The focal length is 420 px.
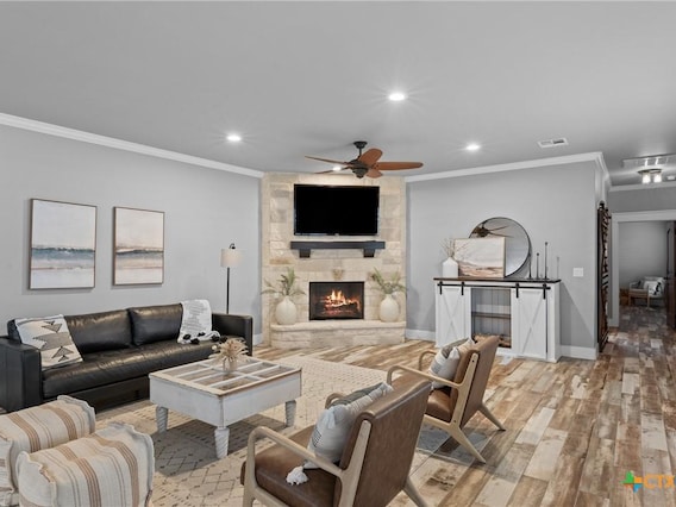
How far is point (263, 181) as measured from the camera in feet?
22.8

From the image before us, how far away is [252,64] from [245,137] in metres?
1.93

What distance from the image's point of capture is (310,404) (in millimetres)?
4089

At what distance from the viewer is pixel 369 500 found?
6.17 ft

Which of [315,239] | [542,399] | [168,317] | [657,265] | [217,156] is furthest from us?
[657,265]

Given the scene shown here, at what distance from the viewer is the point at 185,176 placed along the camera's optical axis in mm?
5903

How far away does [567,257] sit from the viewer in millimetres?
5979

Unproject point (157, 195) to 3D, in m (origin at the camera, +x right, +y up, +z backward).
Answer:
(-2.35, 0.75, -5.56)

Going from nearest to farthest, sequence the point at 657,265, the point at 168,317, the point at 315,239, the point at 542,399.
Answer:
1. the point at 542,399
2. the point at 168,317
3. the point at 315,239
4. the point at 657,265

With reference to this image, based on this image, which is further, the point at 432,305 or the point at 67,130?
the point at 432,305

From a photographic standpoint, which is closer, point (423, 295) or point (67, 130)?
point (67, 130)

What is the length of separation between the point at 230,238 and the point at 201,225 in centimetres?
53

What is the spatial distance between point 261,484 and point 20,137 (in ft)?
14.1

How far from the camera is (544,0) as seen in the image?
2333 mm

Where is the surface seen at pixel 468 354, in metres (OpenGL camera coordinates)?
(0.89, -0.69, -2.89)

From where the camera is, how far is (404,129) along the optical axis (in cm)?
464

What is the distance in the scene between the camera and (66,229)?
4.61 m

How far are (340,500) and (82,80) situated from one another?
3.56 m

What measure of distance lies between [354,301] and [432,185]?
7.80ft

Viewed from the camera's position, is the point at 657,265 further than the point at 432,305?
Yes

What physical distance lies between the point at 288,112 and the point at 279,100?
32cm

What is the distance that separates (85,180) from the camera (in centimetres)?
481

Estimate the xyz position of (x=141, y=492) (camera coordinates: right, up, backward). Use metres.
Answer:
(-1.02, -1.23, -2.21)
